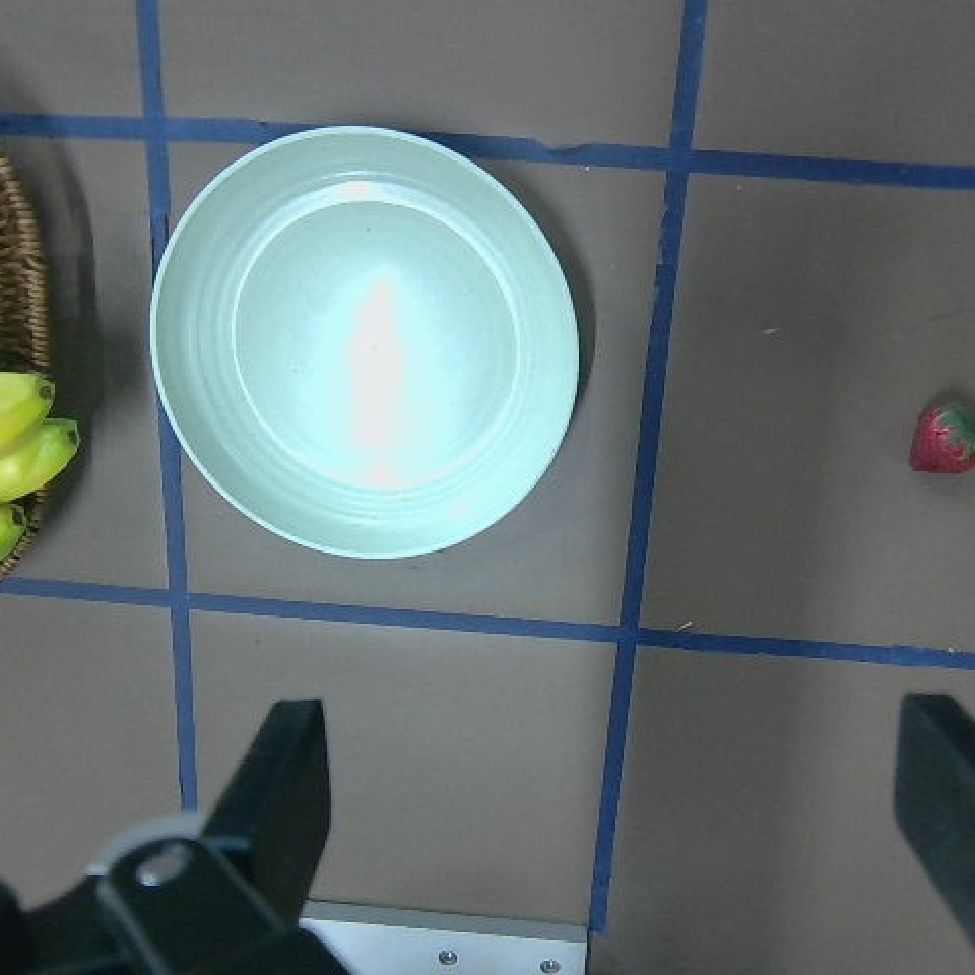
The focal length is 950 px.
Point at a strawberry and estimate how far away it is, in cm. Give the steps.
Location: (953, 437)
Edges: (949, 405), (949, 472)
Size in pixels = 472 - 405 = 67 px
Real size ≈ 3.0 cm
Depth = focal length * real size / size in pixels = 950 * 3.0 / 67 = 42.5 cm
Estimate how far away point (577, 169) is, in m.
0.423
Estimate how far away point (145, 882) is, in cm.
9.6
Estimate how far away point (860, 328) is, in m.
0.439
